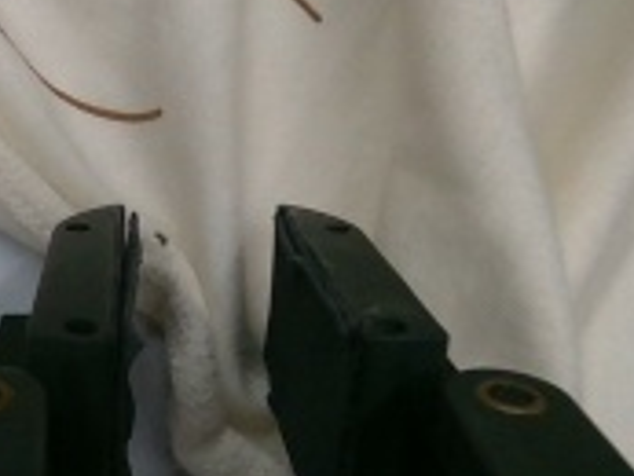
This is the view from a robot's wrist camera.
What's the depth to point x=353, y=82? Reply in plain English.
Seen from the camera, point x=353, y=82 lies at a depth of 12 centimeters.
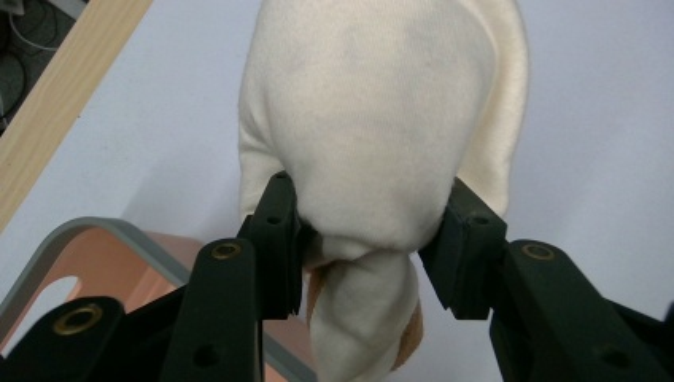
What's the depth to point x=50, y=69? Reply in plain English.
Seen from the camera, point x=50, y=69 lies at a depth of 35 centimeters.
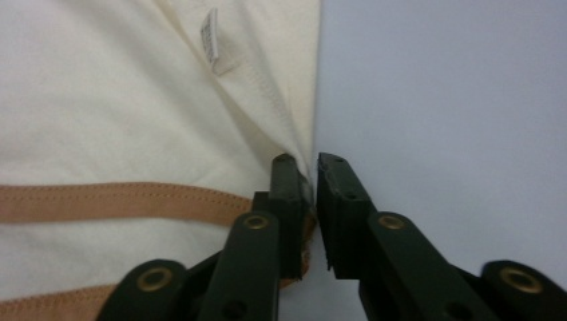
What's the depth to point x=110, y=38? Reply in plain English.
Seen from the camera, point x=110, y=38 lies at a depth of 11 centimeters.
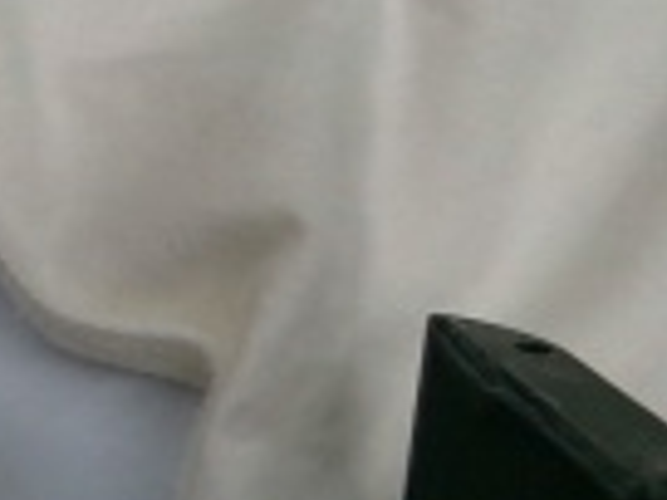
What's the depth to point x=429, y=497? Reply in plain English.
Seen from the camera, point x=429, y=497 lies at a depth of 10 centimeters.
